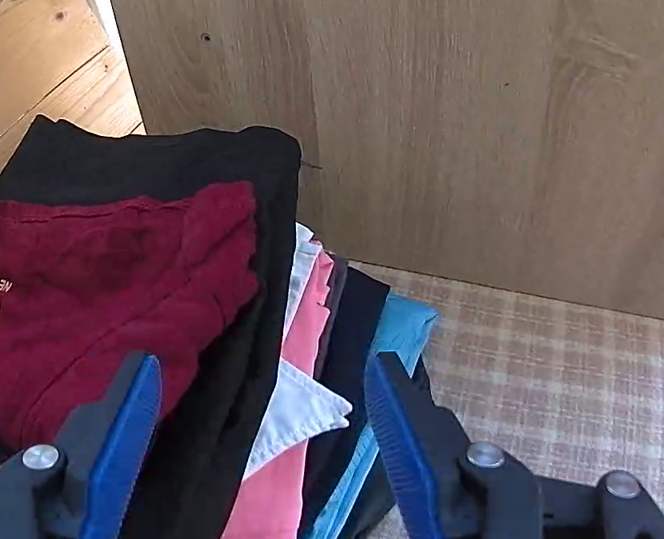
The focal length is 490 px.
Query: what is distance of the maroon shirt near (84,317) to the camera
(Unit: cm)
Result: 19.3 centimetres or so.
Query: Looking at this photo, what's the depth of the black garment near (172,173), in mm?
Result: The camera is 254 millimetres from the black garment near (172,173).
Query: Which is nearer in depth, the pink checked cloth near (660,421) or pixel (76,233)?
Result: Pixel (76,233) is closer.
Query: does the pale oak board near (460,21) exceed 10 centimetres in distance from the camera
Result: Yep
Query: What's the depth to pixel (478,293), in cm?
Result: I'd estimate 42.2 centimetres.
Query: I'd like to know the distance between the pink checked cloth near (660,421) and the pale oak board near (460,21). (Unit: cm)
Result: Close to 33.9 centimetres.
